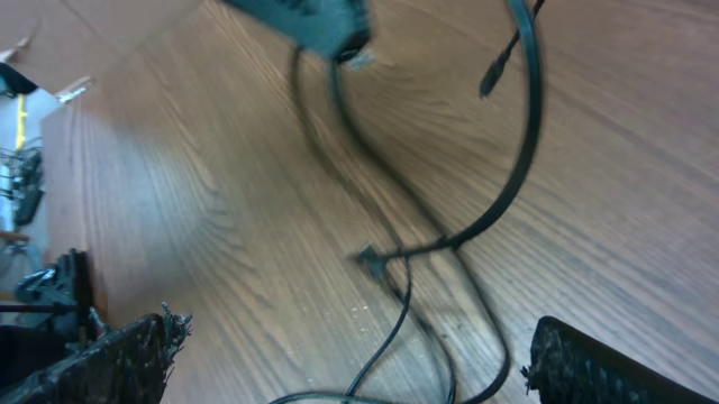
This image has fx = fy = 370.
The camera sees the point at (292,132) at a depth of 18.8 inches.
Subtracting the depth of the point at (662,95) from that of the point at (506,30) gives 3.8 inches.
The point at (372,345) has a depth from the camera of 12.7 inches.
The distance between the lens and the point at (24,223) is 70.4 inches.
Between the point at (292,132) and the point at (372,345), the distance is 11.1 inches.
